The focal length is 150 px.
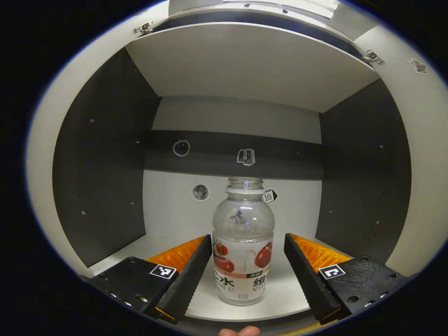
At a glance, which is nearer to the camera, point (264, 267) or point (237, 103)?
point (264, 267)

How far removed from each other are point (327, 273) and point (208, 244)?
0.119 meters

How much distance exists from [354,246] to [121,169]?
0.495m

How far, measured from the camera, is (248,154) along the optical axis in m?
0.334

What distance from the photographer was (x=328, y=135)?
1.021 feet

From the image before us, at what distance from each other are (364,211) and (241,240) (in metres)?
0.252

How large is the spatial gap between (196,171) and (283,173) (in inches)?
7.97

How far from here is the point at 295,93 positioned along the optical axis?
281 mm

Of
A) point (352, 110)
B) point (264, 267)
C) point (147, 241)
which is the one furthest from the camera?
point (147, 241)

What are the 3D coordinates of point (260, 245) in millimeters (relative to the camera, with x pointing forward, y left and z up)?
(107, -29, -75)

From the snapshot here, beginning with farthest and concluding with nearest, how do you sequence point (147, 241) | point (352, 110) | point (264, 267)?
1. point (147, 241)
2. point (352, 110)
3. point (264, 267)

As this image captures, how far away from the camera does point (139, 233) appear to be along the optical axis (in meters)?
0.292

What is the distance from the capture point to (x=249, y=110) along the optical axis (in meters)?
0.338

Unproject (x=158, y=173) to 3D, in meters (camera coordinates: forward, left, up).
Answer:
(0.333, 0.158, -0.014)

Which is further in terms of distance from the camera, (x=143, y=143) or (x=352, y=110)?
(x=143, y=143)

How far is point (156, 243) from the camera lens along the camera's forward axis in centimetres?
31.1

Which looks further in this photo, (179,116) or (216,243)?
(179,116)

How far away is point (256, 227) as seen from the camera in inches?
4.38

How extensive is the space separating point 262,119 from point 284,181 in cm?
18.2

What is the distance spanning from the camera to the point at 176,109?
1.114 feet

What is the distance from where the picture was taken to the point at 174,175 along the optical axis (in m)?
0.332

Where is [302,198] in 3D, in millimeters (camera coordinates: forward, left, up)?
(333, -197, -91)

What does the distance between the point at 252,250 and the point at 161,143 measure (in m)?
0.322
